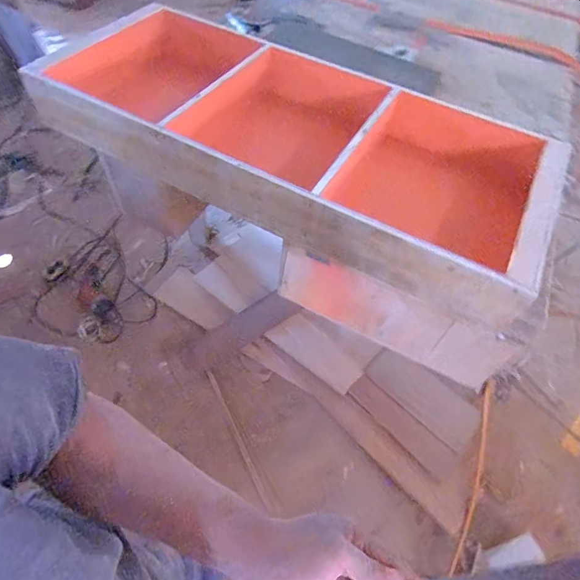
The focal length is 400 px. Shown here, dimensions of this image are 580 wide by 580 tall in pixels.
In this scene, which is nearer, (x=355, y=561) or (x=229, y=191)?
(x=355, y=561)

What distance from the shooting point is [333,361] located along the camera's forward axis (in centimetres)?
156.1

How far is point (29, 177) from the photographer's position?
2.003m

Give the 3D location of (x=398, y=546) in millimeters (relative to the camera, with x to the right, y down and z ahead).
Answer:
(336, 793, 1274)

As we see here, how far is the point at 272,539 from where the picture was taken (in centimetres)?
34.5

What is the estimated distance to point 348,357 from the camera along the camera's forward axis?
5.032ft

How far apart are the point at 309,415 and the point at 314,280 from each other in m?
0.746

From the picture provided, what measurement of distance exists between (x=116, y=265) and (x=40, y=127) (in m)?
0.936

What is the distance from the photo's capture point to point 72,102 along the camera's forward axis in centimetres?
90.2

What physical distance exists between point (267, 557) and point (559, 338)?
1753 mm

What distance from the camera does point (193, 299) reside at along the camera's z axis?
193.4cm

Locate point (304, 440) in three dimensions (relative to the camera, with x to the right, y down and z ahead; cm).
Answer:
(5.4, 55.1, 148.6)

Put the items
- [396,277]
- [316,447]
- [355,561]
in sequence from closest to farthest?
[355,561], [396,277], [316,447]

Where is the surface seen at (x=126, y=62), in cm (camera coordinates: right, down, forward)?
(-47.3, -65.8, 111.0)

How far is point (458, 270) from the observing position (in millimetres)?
694

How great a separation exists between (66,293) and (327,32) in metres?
1.571

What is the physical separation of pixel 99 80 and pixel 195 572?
4.142 ft

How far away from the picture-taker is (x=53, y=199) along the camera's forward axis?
208.3 cm

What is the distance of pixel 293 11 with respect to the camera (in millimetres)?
1625

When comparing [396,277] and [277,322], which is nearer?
[396,277]

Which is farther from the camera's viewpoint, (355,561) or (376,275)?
(376,275)

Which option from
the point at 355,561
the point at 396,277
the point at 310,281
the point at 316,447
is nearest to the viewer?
the point at 355,561

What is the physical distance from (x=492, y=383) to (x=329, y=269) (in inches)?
42.87
